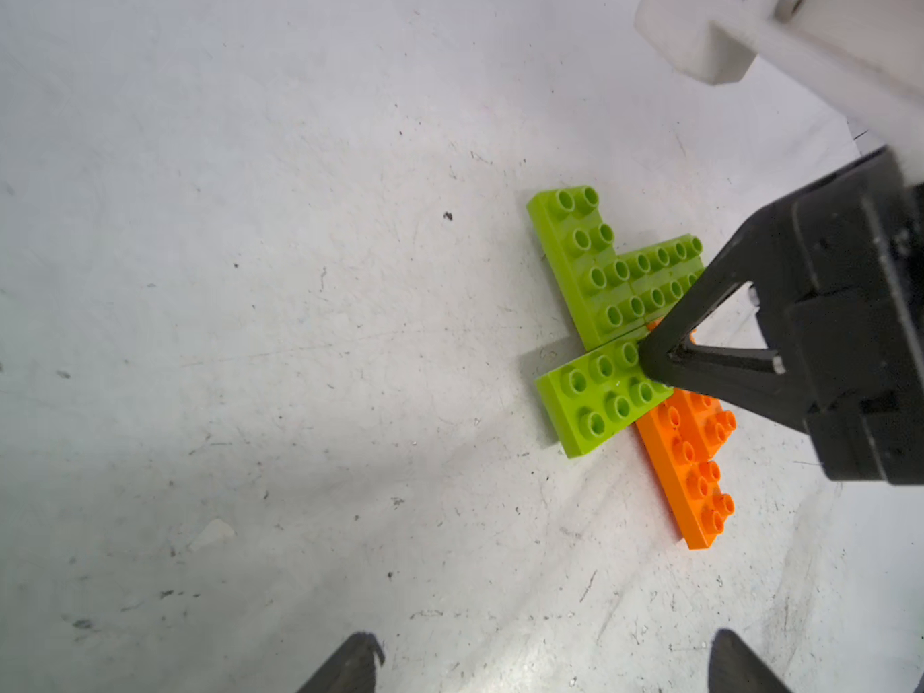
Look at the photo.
Q1. how much further does the gripper need to advance to be level with the angled lime-green brick at 598,392
Use inches.
A1. 3.7 inches

Q2. Can you see if the angled lime-green brick at 598,392 is left of the fingertips? True or false?
A2. false

